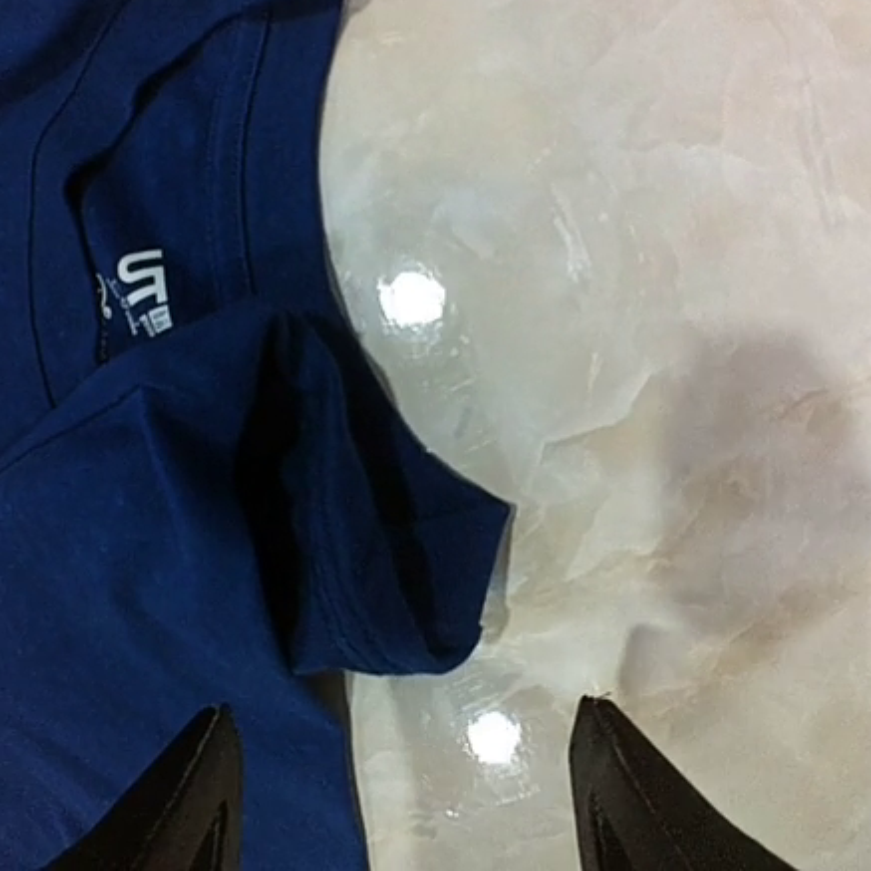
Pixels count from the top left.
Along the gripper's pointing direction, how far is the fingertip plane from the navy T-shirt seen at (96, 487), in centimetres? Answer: The forward distance from the fingertips along the gripper's axis to the navy T-shirt seen at (96, 487) is 4.9cm.
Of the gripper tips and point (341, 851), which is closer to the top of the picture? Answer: The gripper tips are nearer the top of the picture than point (341, 851).
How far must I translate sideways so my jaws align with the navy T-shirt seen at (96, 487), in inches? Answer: The lateral shift required before the jaws line up with the navy T-shirt seen at (96, 487) is 2.5in left.
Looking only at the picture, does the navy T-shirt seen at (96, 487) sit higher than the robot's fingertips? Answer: Yes.
